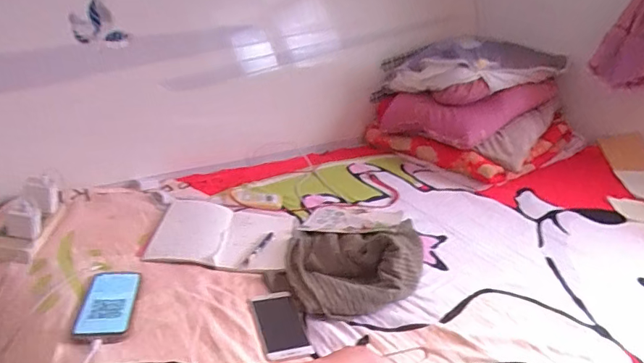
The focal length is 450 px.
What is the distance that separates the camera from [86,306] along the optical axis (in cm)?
68.9

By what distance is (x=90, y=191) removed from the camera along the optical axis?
3.226 ft

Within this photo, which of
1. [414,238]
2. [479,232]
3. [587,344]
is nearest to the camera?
[587,344]

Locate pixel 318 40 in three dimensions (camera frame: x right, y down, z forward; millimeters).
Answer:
(-10, -421, 1340)

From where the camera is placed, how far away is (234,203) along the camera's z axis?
1.036 meters

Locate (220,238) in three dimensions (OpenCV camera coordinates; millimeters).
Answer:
(-201, 112, 898)

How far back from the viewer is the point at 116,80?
1036mm

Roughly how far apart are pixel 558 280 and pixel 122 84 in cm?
105.3

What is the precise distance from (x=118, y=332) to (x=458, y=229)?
2.408ft

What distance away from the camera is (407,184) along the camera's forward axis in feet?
4.147

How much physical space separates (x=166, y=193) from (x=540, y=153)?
114.0 cm

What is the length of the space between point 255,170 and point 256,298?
52.2cm

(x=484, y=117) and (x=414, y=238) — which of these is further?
(x=484, y=117)

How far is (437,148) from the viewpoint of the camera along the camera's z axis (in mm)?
1342

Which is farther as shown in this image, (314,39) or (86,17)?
(314,39)

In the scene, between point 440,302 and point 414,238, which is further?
point 414,238

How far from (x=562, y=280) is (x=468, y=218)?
25.5cm

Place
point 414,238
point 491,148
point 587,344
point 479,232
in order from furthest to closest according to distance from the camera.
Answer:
point 491,148 > point 479,232 > point 414,238 > point 587,344

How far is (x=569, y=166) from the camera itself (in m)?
1.457

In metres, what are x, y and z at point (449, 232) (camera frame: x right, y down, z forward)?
(0.291, 0.115, 1.033)

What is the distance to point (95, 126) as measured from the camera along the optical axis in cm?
123.4

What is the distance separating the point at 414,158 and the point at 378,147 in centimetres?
13.4

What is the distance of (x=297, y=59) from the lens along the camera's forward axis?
1338 mm
